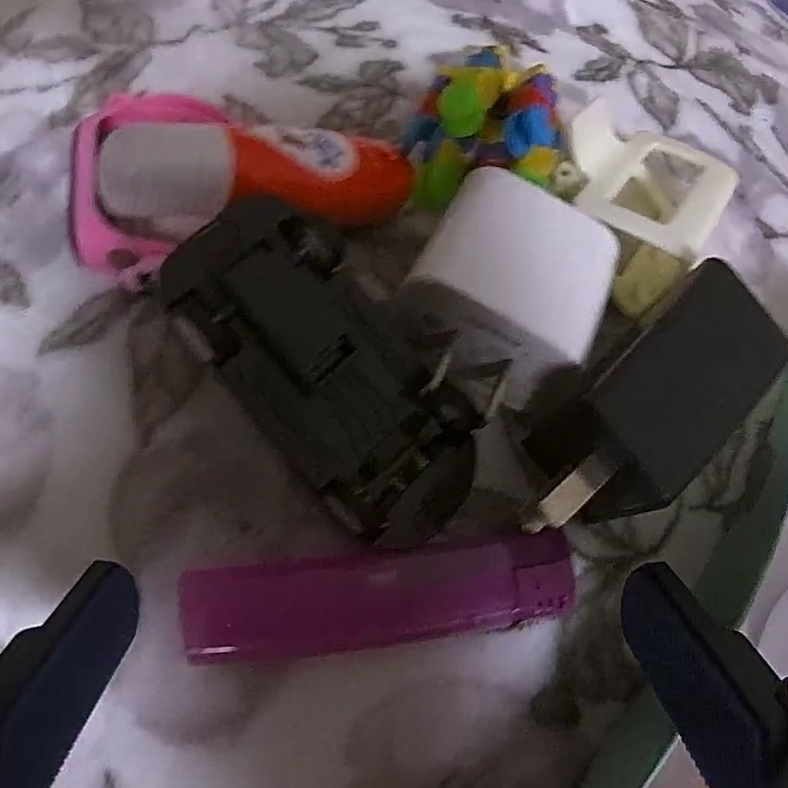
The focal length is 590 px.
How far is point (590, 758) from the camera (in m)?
0.107
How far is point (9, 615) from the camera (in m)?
0.103
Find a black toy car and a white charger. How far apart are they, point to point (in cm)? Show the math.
Black toy car: pixel (334, 383), depth ≈ 10.7 cm
White charger: pixel (514, 272), depth ≈ 11.4 cm
Offset in the image plane ≈ 4.2 cm
Depth offset = 11.4 − 10.7 = 0.7 cm
Distance = √(offset in the image plane² + depth offset²) = √(4.2² + 0.7²) = 4.3 cm
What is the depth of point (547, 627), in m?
0.117
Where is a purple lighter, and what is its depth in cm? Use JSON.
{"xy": [313, 606], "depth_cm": 10.5}
